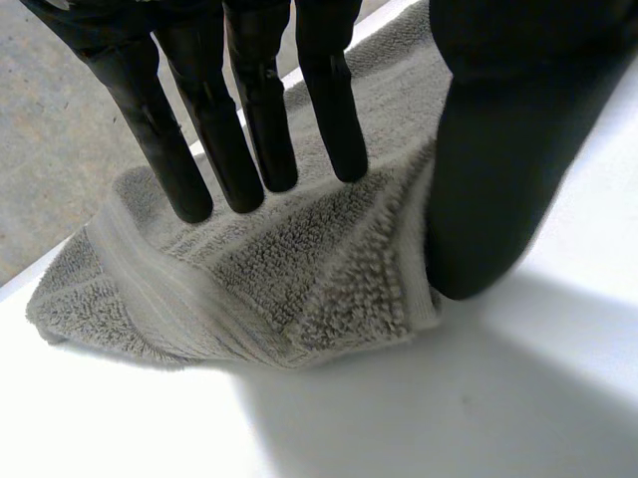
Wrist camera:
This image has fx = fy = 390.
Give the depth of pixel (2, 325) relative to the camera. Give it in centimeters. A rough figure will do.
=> 44 centimeters.
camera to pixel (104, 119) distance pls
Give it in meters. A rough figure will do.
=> 0.61 meters.
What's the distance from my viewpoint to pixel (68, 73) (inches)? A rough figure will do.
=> 23 inches.
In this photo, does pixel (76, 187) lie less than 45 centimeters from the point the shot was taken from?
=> No.
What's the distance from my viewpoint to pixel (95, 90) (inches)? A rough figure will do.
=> 23 inches.
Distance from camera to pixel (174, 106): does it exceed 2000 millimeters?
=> No.
